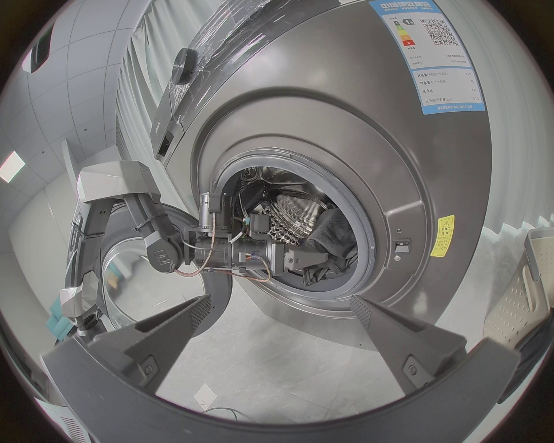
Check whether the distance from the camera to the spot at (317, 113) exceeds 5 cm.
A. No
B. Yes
B
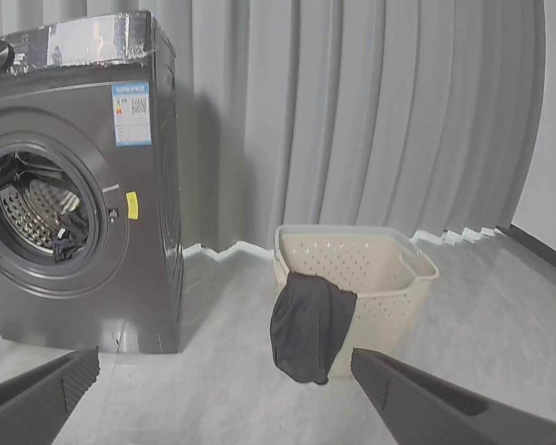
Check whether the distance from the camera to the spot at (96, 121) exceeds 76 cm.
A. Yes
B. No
B
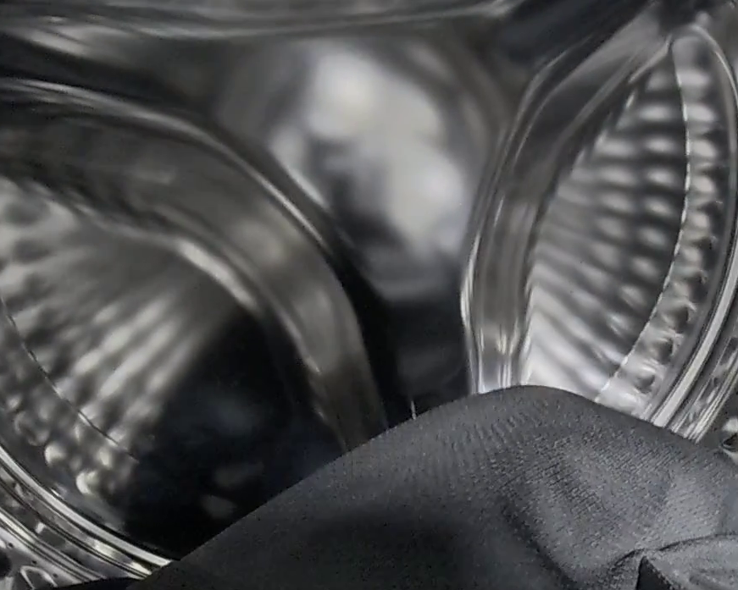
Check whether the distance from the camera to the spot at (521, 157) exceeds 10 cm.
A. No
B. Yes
B
